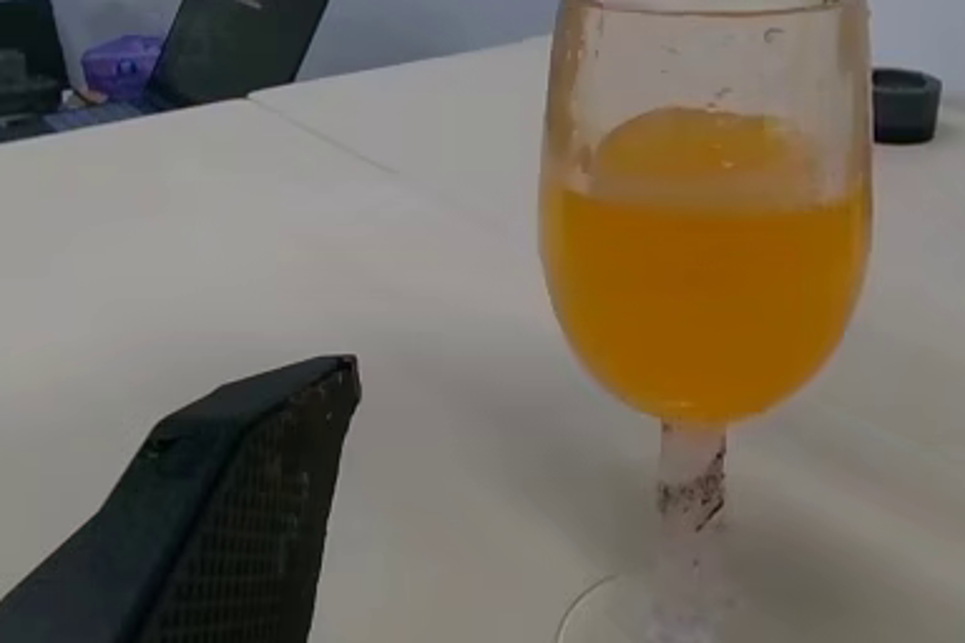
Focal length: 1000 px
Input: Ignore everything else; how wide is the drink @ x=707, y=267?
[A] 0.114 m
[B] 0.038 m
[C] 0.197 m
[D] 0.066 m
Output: D
